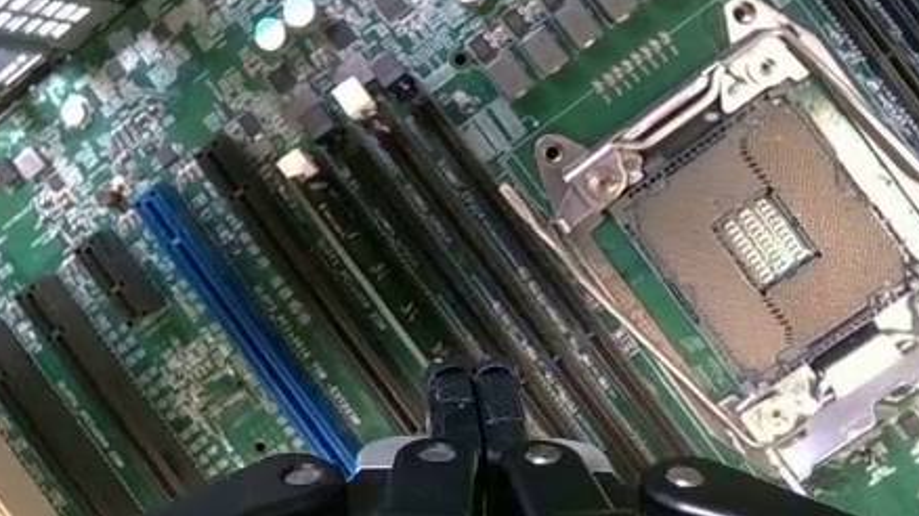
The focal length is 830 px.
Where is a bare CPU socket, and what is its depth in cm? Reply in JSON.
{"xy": [779, 254], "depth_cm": 19.7}
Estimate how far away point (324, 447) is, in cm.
20.2
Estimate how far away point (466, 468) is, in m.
0.11
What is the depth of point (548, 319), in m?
0.20
